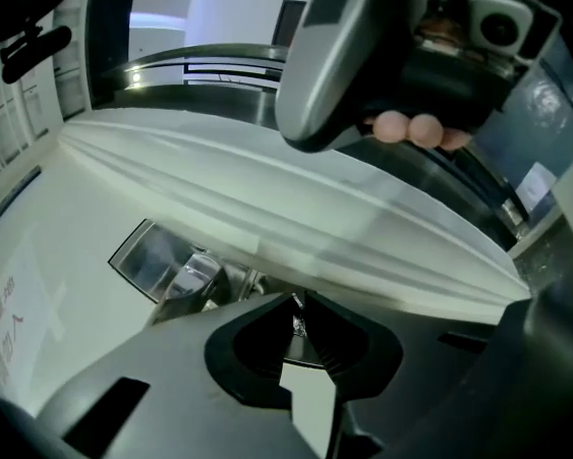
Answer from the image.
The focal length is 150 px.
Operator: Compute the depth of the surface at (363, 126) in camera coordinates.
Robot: 7.0 cm
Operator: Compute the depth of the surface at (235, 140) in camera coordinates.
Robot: 26.9 cm
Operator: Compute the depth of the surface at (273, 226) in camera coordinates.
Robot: 14.6 cm
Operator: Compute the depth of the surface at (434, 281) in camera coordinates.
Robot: 14.2 cm
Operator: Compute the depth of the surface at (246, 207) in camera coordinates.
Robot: 15.2 cm
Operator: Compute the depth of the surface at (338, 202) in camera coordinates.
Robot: 16.9 cm
